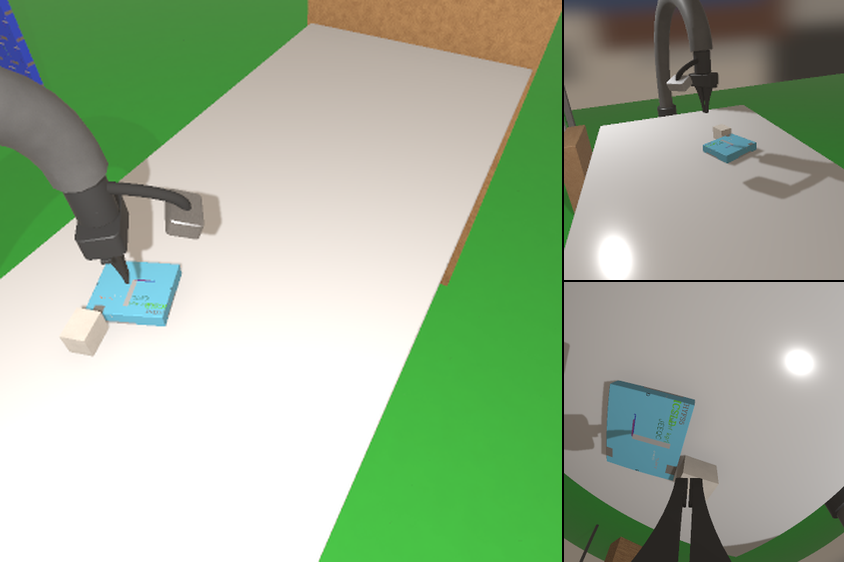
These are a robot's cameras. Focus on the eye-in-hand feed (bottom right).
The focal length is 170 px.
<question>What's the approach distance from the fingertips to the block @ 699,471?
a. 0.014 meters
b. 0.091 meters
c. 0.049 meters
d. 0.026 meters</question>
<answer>b.</answer>
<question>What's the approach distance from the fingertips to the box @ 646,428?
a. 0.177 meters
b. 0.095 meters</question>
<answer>b.</answer>
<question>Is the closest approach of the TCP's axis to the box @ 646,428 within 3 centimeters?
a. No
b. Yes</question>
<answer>a.</answer>
